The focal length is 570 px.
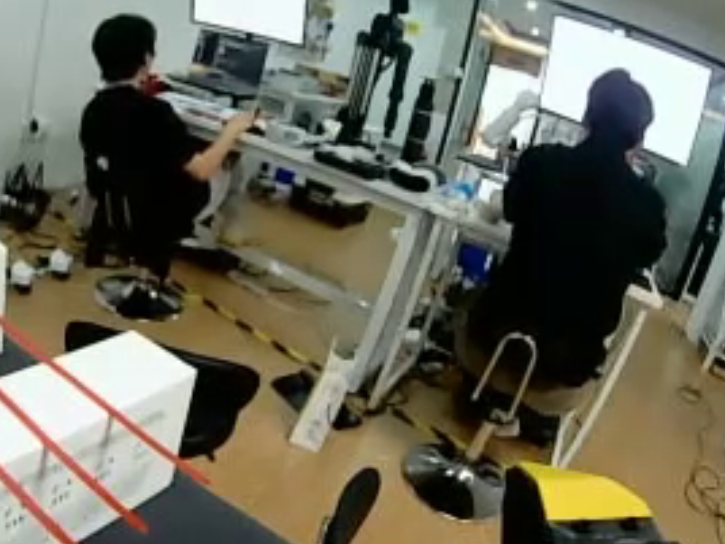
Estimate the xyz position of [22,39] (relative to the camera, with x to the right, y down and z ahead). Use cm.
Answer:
(-164.9, -118.5, 231.8)

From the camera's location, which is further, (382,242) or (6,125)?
(382,242)

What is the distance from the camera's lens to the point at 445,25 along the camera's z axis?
571.0cm

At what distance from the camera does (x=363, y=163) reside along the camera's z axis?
186.2 centimetres

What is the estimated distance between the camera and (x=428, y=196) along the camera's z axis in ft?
5.907

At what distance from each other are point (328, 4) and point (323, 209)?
2.177m

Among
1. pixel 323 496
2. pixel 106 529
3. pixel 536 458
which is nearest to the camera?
pixel 106 529

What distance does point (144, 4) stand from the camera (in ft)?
9.826

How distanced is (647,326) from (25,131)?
4580mm

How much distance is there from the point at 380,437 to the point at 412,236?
0.673 m

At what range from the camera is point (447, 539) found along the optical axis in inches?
59.90

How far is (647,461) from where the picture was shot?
2.233 metres

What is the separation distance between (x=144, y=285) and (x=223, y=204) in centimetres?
46.0

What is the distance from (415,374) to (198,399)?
1631 mm

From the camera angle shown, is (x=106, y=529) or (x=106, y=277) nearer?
(x=106, y=529)

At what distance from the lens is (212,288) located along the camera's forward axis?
97.76 inches

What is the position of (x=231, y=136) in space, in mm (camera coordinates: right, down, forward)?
(-454, -478, 1935)

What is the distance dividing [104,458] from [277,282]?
2.484 meters

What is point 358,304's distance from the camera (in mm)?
2728

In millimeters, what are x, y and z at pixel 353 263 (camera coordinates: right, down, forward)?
(-56, -48, 3406)

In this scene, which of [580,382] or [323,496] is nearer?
[580,382]

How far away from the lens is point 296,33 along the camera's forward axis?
2319 millimetres

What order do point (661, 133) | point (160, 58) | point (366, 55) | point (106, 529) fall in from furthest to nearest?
point (366, 55) > point (160, 58) > point (661, 133) > point (106, 529)
